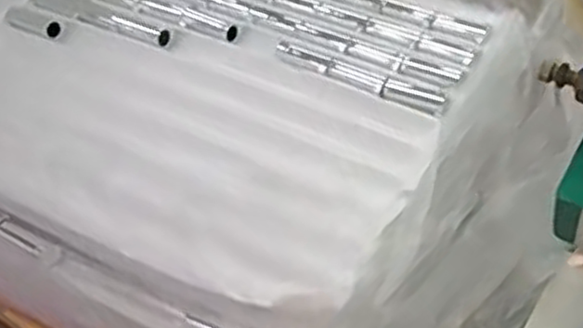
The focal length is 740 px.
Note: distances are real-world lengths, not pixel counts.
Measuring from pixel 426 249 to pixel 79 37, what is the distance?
37.6cm

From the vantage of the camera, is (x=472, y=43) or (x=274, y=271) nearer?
(x=274, y=271)

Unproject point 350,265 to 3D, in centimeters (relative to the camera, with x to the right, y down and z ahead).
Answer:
(3.7, 6.1, 45.3)

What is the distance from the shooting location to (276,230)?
1.557 feet

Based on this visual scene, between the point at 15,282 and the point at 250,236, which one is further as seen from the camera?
the point at 15,282

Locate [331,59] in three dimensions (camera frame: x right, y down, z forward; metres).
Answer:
(0.034, -0.085, 0.599)

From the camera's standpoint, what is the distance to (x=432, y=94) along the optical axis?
55.9cm

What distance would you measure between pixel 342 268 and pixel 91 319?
0.21 metres

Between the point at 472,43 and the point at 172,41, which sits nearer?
the point at 472,43

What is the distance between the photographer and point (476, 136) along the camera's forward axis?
1.723 ft

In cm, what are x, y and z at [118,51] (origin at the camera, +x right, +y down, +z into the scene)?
(-14.2, -9.5, 64.2)

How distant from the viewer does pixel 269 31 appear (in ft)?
2.09

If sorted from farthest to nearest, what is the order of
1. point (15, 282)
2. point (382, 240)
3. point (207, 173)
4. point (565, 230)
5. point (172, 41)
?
point (172, 41)
point (15, 282)
point (207, 173)
point (382, 240)
point (565, 230)

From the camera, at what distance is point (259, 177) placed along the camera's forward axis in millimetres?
509

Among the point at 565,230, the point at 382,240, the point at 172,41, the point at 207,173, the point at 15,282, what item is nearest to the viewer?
the point at 565,230

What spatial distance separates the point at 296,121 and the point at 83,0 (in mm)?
257

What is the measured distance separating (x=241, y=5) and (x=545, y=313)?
36.5cm

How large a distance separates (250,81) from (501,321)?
10.45 inches

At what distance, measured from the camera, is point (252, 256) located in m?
0.47

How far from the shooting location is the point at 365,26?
0.62 m

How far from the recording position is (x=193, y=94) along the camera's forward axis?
1.942ft

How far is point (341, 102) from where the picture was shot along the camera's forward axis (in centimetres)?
56.8

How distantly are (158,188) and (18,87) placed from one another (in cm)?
19.1
